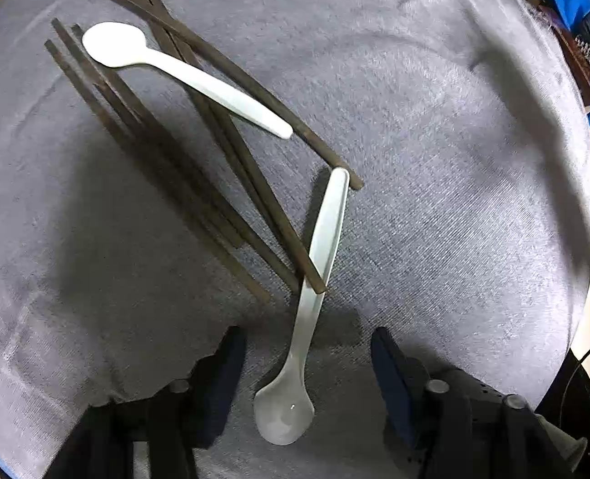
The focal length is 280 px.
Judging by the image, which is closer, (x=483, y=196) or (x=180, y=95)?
(x=180, y=95)

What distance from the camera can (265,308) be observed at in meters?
0.154

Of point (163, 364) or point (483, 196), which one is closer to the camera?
point (163, 364)

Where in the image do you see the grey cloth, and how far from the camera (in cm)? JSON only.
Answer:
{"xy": [442, 177], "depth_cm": 16.6}

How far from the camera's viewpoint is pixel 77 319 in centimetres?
14.0

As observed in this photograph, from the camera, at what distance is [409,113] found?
166 mm

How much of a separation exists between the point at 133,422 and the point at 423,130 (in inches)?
8.49

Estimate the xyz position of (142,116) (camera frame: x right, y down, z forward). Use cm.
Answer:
(-9.4, -7.8, 14.3)

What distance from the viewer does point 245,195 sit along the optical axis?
0.491 feet

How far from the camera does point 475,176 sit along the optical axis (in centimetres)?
16.9

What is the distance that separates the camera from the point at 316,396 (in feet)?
0.513

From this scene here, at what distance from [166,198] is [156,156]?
2.7cm

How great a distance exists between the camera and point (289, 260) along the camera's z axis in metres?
0.151

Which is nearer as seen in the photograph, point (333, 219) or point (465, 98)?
point (333, 219)

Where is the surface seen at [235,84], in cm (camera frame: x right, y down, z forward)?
(-3.6, -9.4, 14.7)

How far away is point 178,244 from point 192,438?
0.366ft

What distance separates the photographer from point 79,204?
140 millimetres

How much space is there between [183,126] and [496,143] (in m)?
0.229
